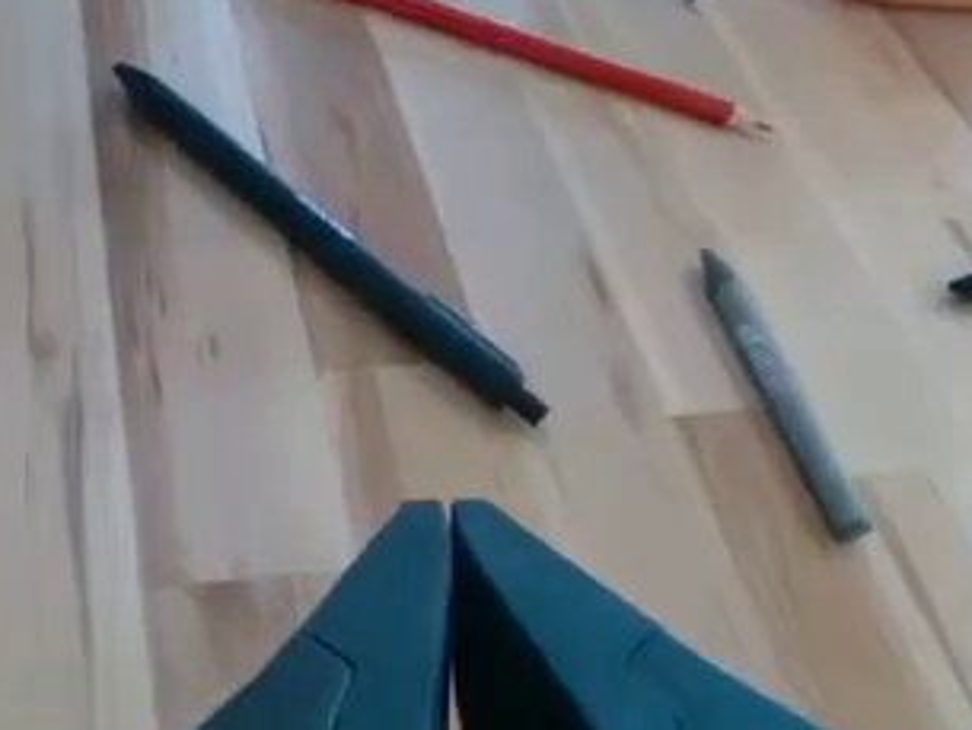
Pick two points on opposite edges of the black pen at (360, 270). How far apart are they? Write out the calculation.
True size ≈ 14.2 cm
Edge pixels: (116, 75), (542, 415)
Apparent size = √((542 - 116)² + (415 - 75)²) = 545 px
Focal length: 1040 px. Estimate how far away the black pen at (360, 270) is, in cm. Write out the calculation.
Distance from the camera = focal length × true size / apparent size = 1040 × 14.2 / 545 = 27.1 cm
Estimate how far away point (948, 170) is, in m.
0.352
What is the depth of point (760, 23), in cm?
38.0
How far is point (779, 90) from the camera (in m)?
0.355
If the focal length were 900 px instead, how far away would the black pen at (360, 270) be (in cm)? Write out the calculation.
Distance from the camera = focal length × true size / apparent size = 900 × 14.2 / 545 = 23.4 cm
